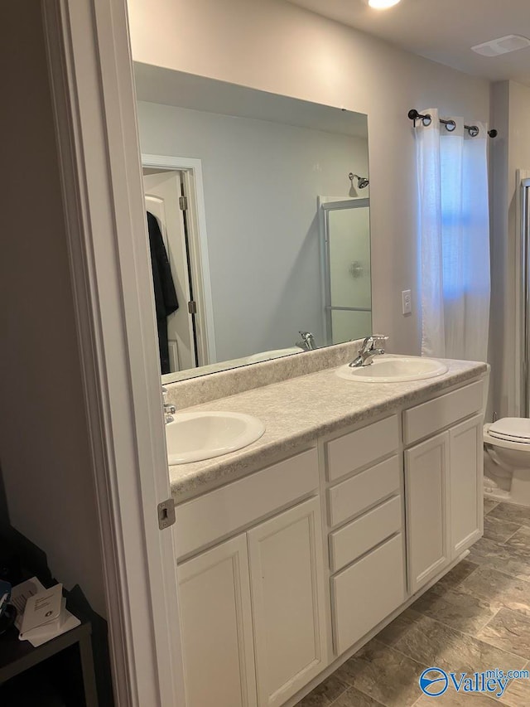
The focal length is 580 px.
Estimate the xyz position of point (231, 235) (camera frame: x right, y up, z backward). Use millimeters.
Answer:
(-124, 436, -2145)

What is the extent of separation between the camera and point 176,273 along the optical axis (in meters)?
1.99

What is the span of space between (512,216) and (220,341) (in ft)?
8.02

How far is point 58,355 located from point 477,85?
3.16 meters

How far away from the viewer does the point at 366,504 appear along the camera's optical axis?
6.23 feet

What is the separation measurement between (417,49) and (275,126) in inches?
43.0

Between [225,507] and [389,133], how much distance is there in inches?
82.0

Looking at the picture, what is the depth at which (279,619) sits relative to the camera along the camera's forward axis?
162 centimetres

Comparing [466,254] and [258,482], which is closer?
[258,482]

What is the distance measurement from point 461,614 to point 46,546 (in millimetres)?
1632

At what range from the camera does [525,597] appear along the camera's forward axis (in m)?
2.31

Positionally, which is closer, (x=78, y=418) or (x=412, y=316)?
(x=78, y=418)

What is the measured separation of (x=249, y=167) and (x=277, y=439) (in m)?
1.12

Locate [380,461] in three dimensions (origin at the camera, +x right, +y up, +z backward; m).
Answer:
(0.39, -0.36, -1.96)

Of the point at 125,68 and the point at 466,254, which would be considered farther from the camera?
the point at 466,254

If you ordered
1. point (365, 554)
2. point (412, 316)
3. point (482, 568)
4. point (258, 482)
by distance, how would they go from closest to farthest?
1. point (258, 482)
2. point (365, 554)
3. point (482, 568)
4. point (412, 316)

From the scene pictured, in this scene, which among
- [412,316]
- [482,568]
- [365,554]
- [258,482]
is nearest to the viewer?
[258,482]

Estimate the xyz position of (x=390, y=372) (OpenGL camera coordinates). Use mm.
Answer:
(560, -85, -2584)

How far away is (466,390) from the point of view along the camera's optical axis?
2352 mm

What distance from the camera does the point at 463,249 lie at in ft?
10.8

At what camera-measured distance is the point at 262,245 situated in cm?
226

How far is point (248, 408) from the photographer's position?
1.96m

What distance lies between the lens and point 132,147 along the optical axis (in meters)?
1.00
